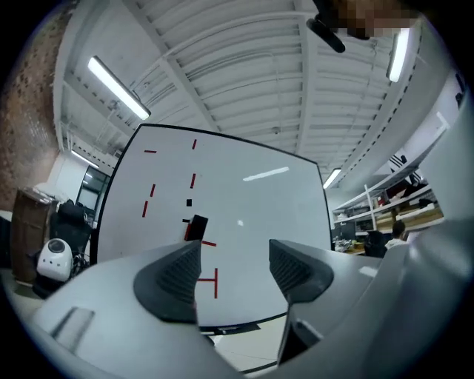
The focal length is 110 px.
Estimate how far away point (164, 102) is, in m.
1.349
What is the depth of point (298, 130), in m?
1.812
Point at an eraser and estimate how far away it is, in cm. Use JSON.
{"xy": [198, 227], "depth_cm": 38.4}
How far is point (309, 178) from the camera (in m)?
0.649
